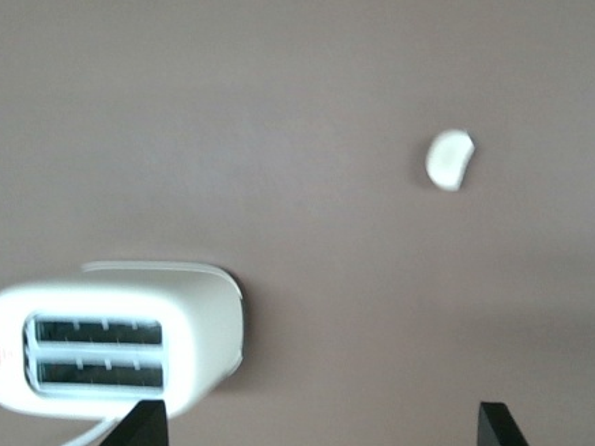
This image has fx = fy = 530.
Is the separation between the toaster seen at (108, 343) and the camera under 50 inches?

yes

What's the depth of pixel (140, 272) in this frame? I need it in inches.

24.7 inches

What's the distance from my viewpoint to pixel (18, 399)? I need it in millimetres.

547 millimetres

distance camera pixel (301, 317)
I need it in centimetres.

64.5 centimetres

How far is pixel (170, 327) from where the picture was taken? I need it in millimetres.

508 millimetres

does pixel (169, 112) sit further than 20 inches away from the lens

yes

